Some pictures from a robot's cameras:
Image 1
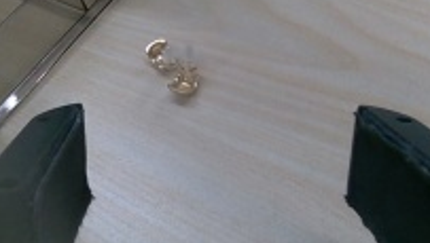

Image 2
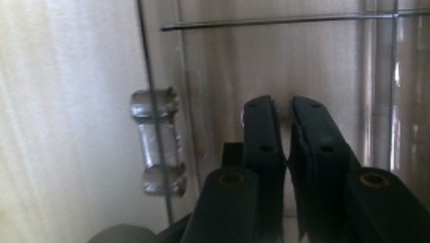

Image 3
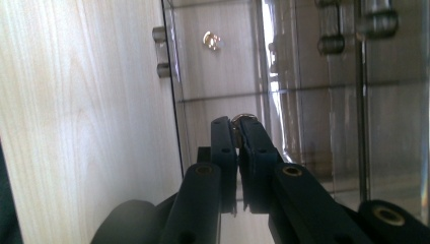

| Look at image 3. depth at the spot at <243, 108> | 0.175 m. |
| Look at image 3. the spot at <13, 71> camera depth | 0.175 m. |
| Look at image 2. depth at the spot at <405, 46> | 0.102 m. |
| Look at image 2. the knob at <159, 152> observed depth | 0.110 m. |
